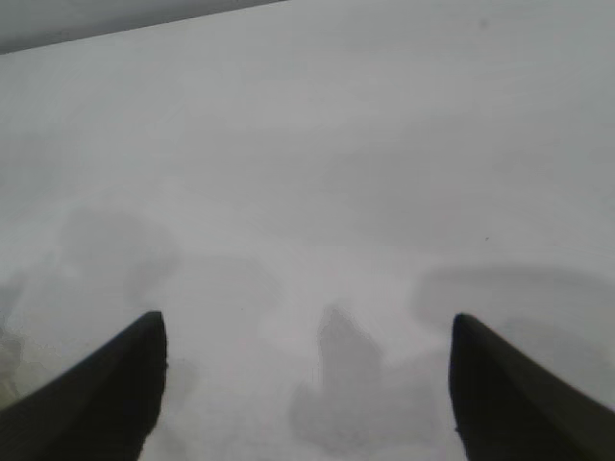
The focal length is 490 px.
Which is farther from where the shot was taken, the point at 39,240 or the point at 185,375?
the point at 39,240

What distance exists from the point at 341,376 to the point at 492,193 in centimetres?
11.1

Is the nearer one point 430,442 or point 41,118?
point 430,442

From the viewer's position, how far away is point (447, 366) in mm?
111

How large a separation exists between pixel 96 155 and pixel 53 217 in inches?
2.02

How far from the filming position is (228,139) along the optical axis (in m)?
0.296

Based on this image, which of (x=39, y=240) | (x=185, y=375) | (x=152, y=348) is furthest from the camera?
(x=39, y=240)

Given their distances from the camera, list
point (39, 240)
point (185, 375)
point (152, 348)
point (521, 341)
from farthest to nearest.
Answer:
point (39, 240), point (185, 375), point (521, 341), point (152, 348)

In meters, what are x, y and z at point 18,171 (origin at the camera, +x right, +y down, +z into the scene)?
(-0.213, -0.036, 0.363)

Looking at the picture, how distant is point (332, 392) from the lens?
9.18 inches

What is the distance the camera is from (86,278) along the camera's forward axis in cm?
31.0

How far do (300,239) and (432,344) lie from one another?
0.278 ft

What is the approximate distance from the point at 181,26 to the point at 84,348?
219 mm

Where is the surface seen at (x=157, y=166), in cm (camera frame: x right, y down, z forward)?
(-9.7, -3.4, 31.3)

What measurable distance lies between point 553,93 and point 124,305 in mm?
255

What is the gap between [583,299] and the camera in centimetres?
20.4

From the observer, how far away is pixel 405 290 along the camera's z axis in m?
0.232

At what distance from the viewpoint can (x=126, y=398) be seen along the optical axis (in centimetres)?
8.9

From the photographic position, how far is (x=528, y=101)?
0.233 metres

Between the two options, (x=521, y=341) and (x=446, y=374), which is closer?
(x=446, y=374)

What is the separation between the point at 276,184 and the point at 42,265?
0.173 meters

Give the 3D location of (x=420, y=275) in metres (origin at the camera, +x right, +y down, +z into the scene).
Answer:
(0.052, 0.025, 0.231)

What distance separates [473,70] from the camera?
24.8cm
